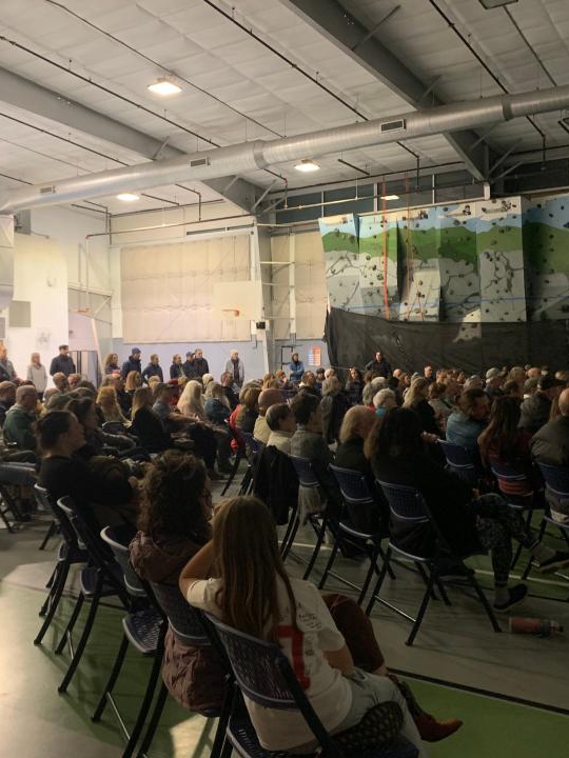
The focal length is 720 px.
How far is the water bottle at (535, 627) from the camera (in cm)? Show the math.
Edges: (508, 624), (562, 629)
Actual size: about 26.4 cm
Size in the image = sqrt((562 - 508)^2 + (629 - 624)^2) = 54 px
Distance = focal length * actual size / size in the image = 720 * 26.4 / 54 = 352.0 cm
